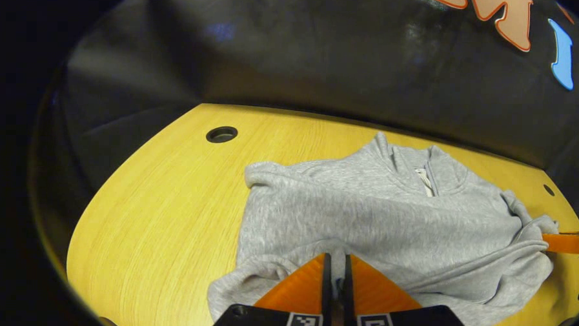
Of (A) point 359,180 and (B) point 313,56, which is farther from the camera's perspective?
(B) point 313,56

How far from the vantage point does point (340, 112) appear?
1.180 ft

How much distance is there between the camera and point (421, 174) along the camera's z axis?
23.2 cm

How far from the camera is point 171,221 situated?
0.175m

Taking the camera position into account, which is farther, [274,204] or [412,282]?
[274,204]

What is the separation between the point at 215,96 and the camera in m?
0.388

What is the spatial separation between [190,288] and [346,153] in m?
0.265

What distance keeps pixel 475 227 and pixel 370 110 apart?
0.278 m

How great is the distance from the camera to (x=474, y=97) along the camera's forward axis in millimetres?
253

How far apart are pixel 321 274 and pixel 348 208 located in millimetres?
77

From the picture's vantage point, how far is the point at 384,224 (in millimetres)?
149

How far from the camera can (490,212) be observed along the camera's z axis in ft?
0.529

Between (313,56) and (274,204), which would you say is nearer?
(274,204)

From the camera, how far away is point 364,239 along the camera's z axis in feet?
0.475

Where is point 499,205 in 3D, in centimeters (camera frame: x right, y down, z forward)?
(28.8, 6.4, 16.8)

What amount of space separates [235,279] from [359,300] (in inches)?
3.42

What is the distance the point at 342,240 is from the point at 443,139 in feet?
1.184

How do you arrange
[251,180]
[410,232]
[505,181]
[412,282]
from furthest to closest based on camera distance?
[505,181] > [251,180] > [410,232] > [412,282]

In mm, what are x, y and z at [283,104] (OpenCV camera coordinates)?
(-16, -125, 375)

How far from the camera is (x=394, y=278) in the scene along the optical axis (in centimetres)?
11.5

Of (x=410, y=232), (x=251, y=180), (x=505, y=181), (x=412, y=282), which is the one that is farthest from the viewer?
(x=505, y=181)

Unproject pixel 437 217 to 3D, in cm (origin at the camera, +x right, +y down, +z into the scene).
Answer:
(13.4, 5.7, 14.7)

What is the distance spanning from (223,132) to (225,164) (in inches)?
3.65
